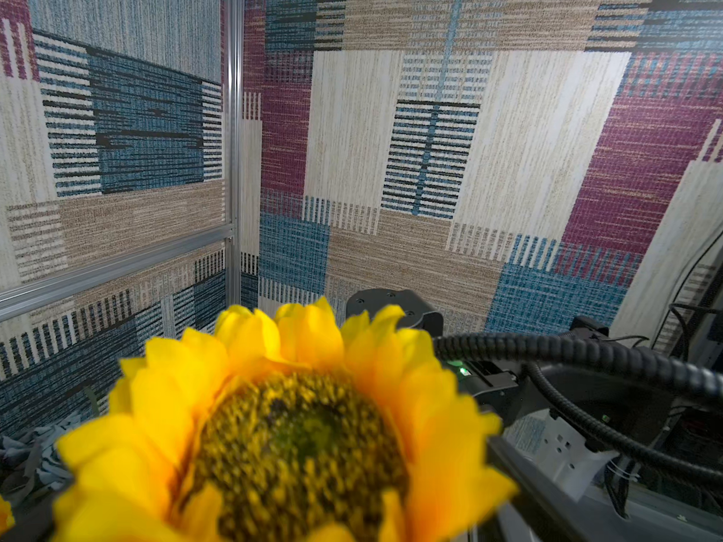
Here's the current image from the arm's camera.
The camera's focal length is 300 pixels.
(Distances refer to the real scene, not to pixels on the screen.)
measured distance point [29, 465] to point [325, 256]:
0.637 metres
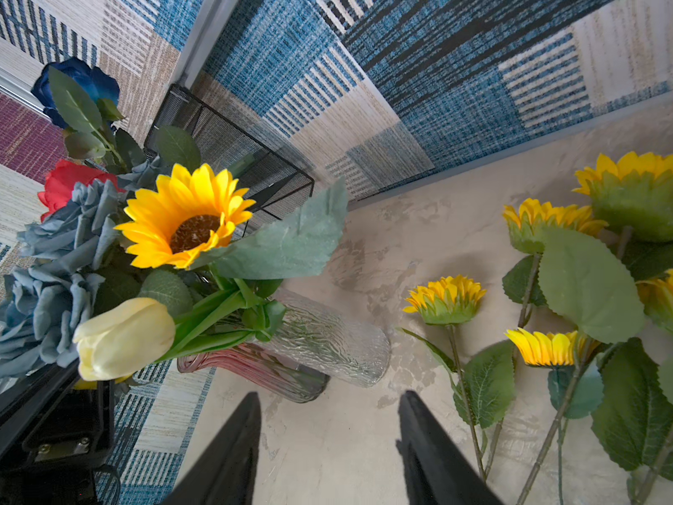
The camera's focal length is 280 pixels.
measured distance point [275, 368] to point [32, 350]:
0.277 metres
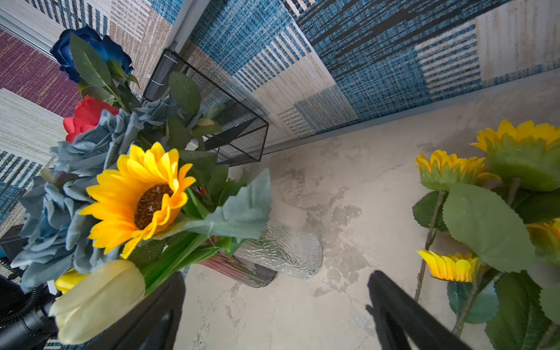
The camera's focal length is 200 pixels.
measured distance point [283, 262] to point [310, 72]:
0.359 metres
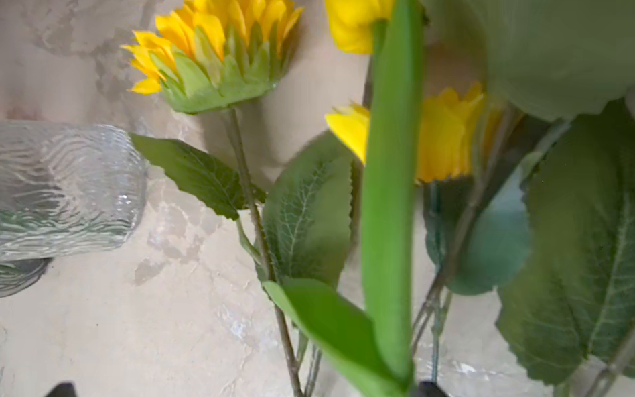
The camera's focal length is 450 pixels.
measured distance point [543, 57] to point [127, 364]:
0.296 metres
